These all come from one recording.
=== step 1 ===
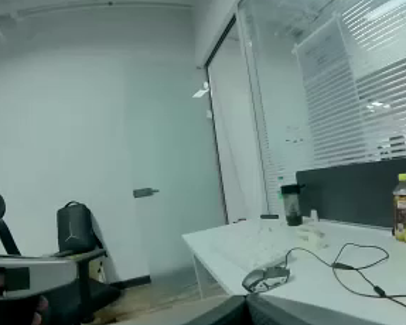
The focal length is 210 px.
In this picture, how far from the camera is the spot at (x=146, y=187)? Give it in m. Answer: roughly 2.02m
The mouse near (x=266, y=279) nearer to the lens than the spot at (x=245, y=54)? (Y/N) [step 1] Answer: Y
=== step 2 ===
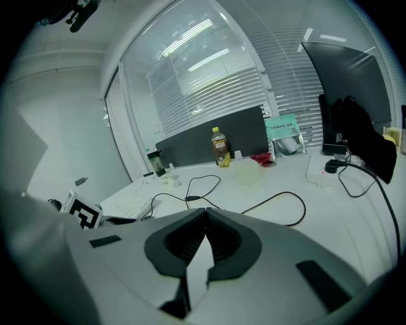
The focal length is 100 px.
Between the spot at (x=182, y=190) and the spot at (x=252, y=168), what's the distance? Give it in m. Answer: roughly 0.29m
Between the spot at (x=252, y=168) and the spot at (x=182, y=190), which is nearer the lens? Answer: the spot at (x=252, y=168)
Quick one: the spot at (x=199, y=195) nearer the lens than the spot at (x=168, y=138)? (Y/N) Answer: Y
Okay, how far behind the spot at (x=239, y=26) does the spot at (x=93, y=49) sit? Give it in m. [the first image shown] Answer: roughly 0.80m
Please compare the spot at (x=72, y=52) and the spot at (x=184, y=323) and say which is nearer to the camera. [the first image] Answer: the spot at (x=184, y=323)
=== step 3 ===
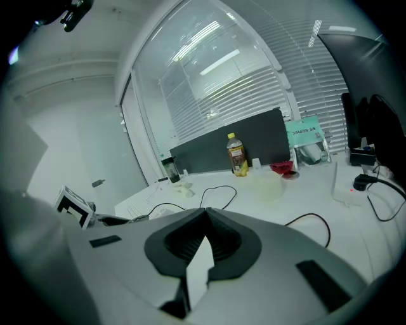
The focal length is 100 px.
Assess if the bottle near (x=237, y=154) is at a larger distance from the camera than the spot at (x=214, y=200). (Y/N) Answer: Y
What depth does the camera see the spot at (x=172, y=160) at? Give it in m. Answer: roughly 0.71m
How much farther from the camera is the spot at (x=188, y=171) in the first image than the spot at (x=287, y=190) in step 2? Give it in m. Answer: 1.97m
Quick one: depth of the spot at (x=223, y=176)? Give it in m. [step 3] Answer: roughly 0.51m
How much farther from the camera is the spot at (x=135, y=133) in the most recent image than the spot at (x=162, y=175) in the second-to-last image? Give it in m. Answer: 1.12m
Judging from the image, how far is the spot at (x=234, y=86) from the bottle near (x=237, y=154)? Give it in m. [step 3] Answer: roughly 0.37m
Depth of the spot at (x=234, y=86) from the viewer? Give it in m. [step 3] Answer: roughly 0.43m
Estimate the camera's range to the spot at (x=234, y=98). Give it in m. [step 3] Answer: roughly 0.45m
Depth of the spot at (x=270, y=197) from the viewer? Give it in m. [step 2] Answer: roughly 0.21m
